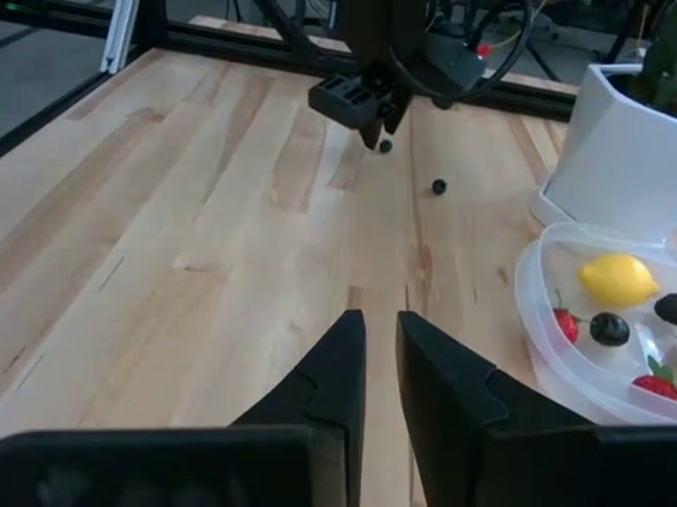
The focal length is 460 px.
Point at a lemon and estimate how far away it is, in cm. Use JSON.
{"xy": [621, 286], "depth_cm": 34.9}
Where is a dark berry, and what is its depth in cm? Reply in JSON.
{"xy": [608, 328], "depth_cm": 31.9}
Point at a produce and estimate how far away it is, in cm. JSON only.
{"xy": [670, 307], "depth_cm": 35.7}
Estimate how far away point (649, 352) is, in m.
0.34
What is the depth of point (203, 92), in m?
0.56
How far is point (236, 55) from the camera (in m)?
0.65
